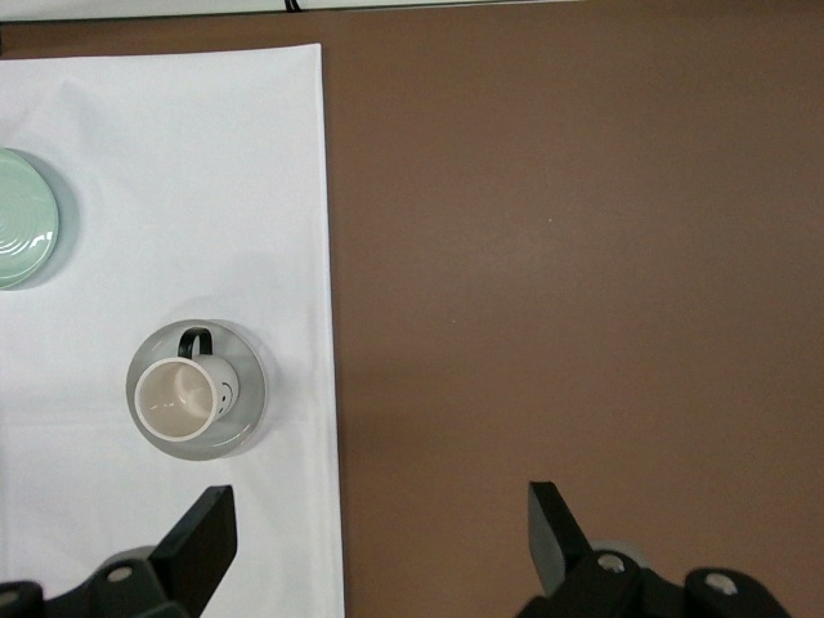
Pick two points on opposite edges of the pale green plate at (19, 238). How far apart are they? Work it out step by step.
True size ~ 14.4 cm
Opposite edges: (30, 164), (30, 276)
Apparent size = 276 - 164 = 112 px
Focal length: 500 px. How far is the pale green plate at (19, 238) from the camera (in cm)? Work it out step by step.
Distance = focal length * true size / apparent size = 500 * 14.4 / 112 = 64.3 cm
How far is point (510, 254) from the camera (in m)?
0.63
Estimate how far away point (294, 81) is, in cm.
63.3
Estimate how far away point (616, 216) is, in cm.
62.4
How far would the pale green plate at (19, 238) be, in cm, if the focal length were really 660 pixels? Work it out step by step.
Distance = focal length * true size / apparent size = 660 * 14.4 / 112 = 84.9 cm
